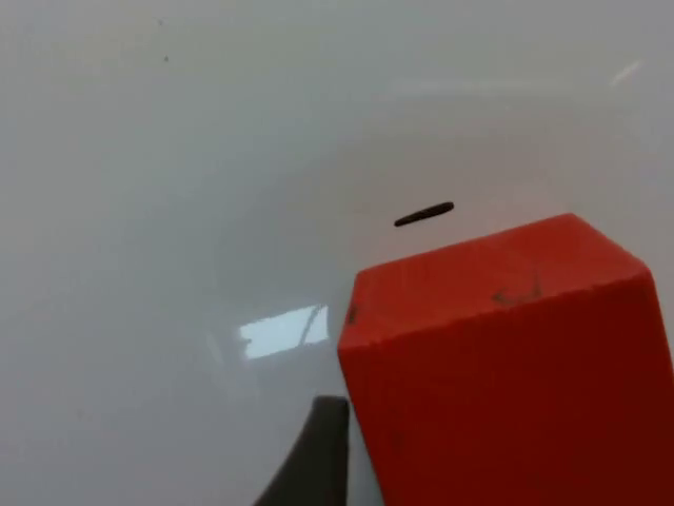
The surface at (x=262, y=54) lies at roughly 5.5 inches from the camera.
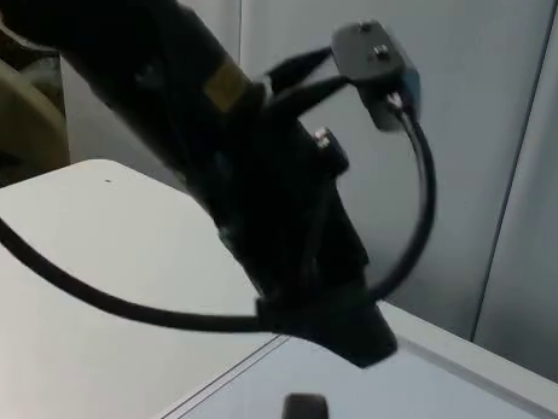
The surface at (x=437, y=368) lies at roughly 28.6 inches from the camera.
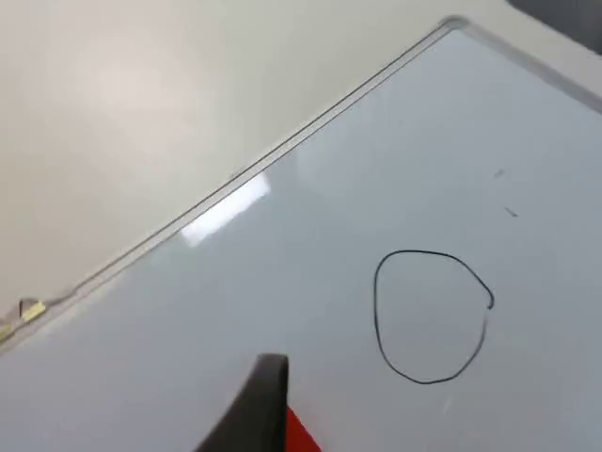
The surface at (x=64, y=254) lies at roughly 19.8 inches from the camera.
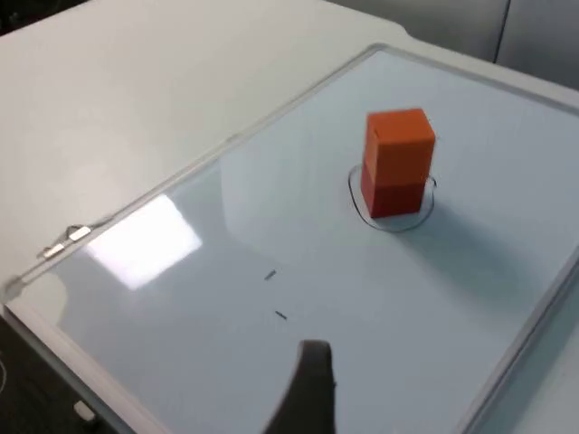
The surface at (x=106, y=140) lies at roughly 26.3 inches from the camera.
